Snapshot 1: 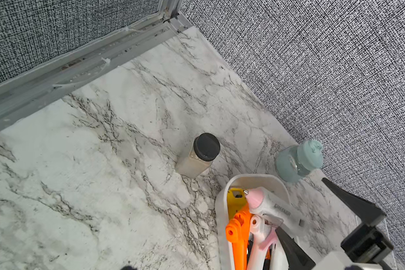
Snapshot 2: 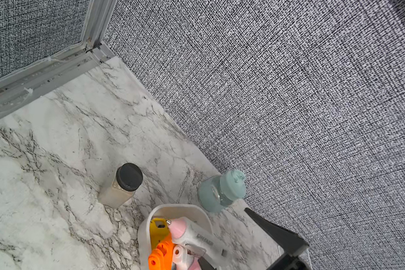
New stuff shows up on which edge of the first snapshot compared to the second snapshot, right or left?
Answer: left
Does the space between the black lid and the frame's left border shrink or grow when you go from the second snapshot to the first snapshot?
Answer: grow
